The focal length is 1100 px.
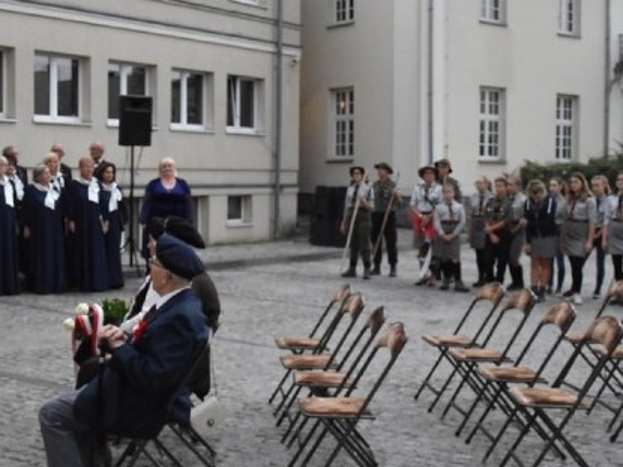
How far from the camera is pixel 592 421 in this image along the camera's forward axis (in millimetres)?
8201

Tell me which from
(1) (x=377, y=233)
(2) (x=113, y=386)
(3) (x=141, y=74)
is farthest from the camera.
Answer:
(3) (x=141, y=74)

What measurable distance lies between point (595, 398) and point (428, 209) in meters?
8.85

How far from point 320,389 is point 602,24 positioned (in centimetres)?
2880

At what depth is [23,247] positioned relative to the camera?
1583 centimetres

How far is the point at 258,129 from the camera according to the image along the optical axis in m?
27.2

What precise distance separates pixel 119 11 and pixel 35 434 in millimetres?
17093

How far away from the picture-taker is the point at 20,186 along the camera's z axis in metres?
15.6

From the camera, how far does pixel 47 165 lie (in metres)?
15.5

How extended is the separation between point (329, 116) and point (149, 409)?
24706 millimetres

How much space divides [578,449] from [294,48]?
70.7 ft

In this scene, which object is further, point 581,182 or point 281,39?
point 281,39

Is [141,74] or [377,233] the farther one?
[141,74]

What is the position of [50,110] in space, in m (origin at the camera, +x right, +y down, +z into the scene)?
(-5.29, -2.49, 22.02)

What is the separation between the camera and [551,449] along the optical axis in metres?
7.32

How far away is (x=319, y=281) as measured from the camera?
1792 cm

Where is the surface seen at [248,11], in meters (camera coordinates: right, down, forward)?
(-1.53, -5.37, 26.57)

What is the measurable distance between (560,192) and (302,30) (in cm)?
1563

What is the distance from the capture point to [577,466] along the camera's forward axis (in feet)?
23.0

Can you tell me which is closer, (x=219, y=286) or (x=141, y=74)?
(x=219, y=286)

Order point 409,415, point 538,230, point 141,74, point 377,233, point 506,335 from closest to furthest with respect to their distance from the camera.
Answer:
point 409,415 < point 506,335 < point 538,230 < point 377,233 < point 141,74

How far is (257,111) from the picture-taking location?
27.3 meters

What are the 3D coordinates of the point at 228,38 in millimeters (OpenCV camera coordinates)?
(-1960, -4620, 26006)
